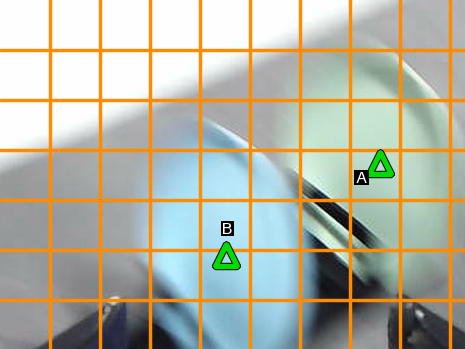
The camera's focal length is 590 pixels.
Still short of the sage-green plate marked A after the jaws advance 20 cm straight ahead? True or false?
True.
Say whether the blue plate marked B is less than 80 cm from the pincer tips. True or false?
True.
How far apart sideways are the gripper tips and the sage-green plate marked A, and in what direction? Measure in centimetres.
11.1 cm to the right.
